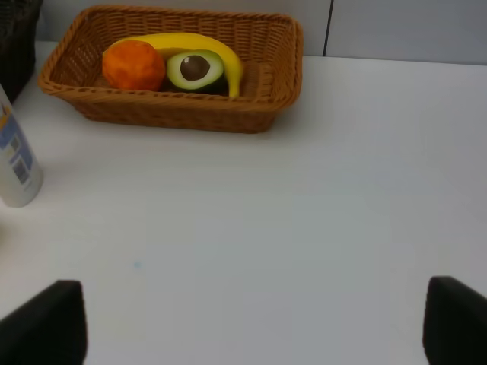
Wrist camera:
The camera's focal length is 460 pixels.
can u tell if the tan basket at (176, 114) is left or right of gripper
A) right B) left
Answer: B)
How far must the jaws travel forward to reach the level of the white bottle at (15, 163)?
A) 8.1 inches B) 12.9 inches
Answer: B)
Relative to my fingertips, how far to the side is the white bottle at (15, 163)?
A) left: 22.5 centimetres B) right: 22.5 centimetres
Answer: A)
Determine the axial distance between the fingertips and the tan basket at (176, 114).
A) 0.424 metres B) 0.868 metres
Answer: A)
